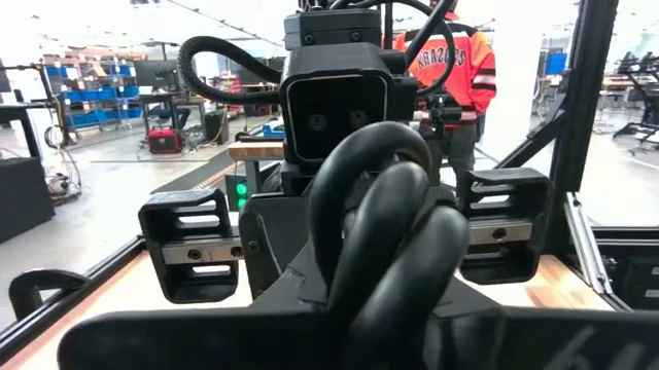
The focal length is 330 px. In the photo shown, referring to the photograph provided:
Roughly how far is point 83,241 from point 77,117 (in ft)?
10.956

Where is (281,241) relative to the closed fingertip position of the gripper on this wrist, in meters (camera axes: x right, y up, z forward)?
(-0.033, -0.005, 0.043)

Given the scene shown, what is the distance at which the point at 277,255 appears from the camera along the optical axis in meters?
0.151

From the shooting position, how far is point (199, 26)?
16.334 ft

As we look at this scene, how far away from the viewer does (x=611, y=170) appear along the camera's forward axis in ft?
11.642

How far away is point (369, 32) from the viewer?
0.622 feet

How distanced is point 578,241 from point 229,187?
2181mm

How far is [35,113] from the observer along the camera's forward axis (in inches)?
136.92

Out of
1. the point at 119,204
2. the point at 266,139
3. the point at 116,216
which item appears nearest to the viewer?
the point at 266,139

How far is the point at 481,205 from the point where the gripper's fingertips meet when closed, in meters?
0.084

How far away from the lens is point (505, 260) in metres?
0.163

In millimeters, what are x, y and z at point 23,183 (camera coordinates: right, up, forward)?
(-2519, 34, 2691)

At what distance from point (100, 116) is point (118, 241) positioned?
3.577 meters

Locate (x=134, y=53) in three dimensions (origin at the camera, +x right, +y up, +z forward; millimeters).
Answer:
(-3017, 2047, 5045)

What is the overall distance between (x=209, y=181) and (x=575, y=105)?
11.945 feet

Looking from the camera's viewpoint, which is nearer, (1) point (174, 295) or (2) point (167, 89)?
(1) point (174, 295)

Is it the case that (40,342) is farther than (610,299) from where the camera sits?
No

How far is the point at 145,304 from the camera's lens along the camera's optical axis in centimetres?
47.2

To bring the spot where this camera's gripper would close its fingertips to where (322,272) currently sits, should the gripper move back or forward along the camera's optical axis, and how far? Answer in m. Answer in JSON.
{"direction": "back", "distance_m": 0.037}

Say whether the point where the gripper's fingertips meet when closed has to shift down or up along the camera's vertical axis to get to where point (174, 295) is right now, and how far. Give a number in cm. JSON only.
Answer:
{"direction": "down", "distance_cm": 3.8}

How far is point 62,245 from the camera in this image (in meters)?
2.449

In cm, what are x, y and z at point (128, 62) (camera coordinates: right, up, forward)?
(-312.5, 193.0, 506.8)

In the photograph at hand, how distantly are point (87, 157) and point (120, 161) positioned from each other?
602 millimetres

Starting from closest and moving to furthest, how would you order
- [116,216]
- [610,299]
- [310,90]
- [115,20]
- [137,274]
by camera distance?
1. [310,90]
2. [610,299]
3. [137,274]
4. [116,216]
5. [115,20]

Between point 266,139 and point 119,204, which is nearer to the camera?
point 266,139

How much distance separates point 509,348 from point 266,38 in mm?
5492

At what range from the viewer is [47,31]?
14.576 feet
